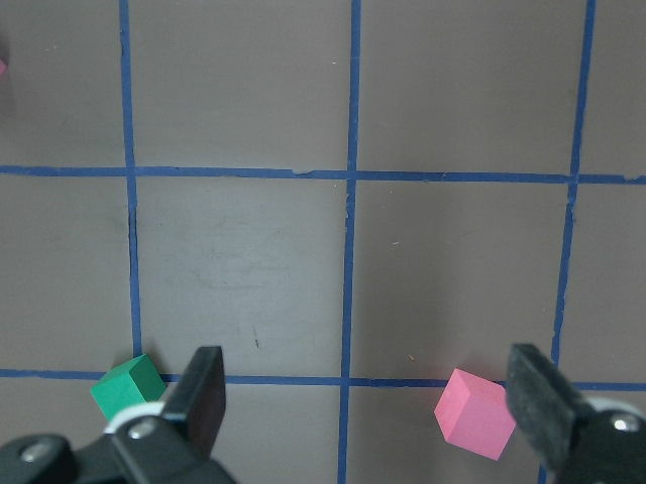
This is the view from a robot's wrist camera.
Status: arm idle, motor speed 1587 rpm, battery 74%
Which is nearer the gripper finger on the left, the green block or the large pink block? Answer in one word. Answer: Green
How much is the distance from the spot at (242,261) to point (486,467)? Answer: 0.375 metres.
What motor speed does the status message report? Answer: 1587 rpm
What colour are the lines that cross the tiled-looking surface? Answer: Dark blue
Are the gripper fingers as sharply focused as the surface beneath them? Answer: No, the gripper fingers look blurry while the surface is fairly sharp.
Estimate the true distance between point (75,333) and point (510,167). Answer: 0.516 metres.
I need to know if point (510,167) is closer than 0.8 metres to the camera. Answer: Yes.
